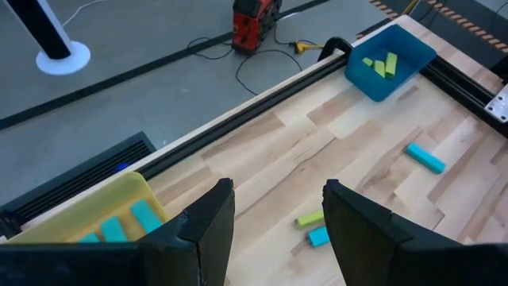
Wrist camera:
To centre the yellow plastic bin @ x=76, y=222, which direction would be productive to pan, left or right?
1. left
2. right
1
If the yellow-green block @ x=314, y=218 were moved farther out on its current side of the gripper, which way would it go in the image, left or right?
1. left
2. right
2
